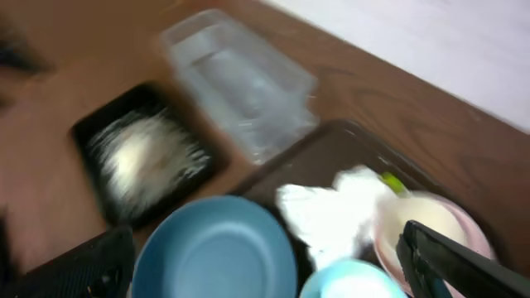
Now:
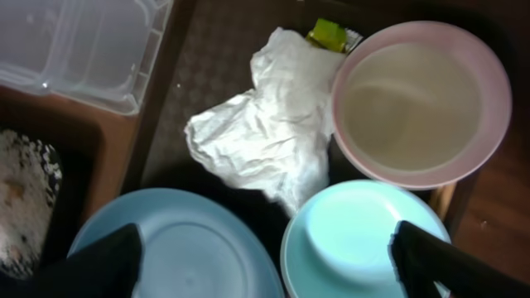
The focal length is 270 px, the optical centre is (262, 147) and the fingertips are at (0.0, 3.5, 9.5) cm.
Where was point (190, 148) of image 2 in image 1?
[277, 199]
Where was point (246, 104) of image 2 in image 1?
[323, 194]
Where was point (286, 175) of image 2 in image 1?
[328, 247]
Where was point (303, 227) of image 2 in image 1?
[318, 290]
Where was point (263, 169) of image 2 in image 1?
[317, 235]
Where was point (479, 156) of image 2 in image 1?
out of view
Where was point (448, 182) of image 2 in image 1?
out of view
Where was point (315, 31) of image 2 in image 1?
[385, 176]
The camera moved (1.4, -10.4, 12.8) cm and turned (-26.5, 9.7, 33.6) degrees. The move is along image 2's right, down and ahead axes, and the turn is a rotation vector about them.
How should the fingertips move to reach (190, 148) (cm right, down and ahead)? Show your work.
Match in image 1: (277, 199)
Lens distortion: small
Without the rotation = (277, 199) rotated by (26.5, -9.7, -33.6) degrees = (223, 75)
Shift in y = 75 - 148 = -73 px
Pixels from centre = 75 - 147 = -72 px
Depth = (focal length * move down - pixels from centre * move ahead) / shift = (270 * (-10.4) - (-72) * 12.8) / (-73) = (-2808 - (-921.6)) / (-73) = -1886.4 / (-73) = 25.8 cm
Right of the camera = (x - centre x) * depth / focal length = (190 - 262) * 25.8 / 270 = -6.9 cm
Down from the camera = (y - centre y) * depth / focal length = (148 - 147) * 25.8 / 270 = 0.1 cm
From the fingertips = (right, down, depth) - fingertips = (-6.9, 0.1, 25.8) - (0.0, 3.5, 9.5) = (-6.9, -3.4, 16.3) cm
Between the fingers? no
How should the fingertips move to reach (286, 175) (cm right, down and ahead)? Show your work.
Match in image 1: (328, 247)
Lens distortion: small
Without the rotation = (328, 247) rotated by (26.5, -9.7, -33.6) degrees = (288, 87)
Shift in y = 87 - 175 = -88 px
Pixels from centre = 87 - 147 = -60 px
Depth = (focal length * move down - pixels from centre * move ahead) / shift = (270 * (-10.4) - (-60) * 12.8) / (-88) = (-2808 - (-768)) / (-88) = -2040 / (-88) = 23.2 cm
Right of the camera = (x - centre x) * depth / focal length = (286 - 262) * 23.2 / 270 = 2.1 cm
Down from the camera = (y - centre y) * depth / focal length = (175 - 147) * 23.2 / 270 = 2.4 cm
From the fingertips = (right, down, depth) - fingertips = (2.1, 2.4, 23.2) - (0.0, 3.5, 9.5) = (2.1, -1.1, 13.7) cm
Between the fingers? no
